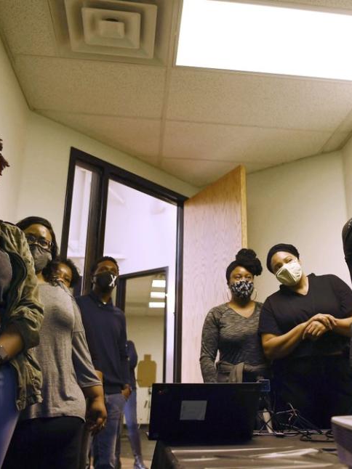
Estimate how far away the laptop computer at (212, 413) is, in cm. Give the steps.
Opposite edges: (149, 414), (257, 413)
Physical span ≈ 29.4 cm
Span in the image = √((257 - 149)² + (414 - 413)²) = 108 px
Focal length ≈ 450 px
Distance = focal length × physical span / span in the image = 450 × 29.4 / 108 = 122.5 cm
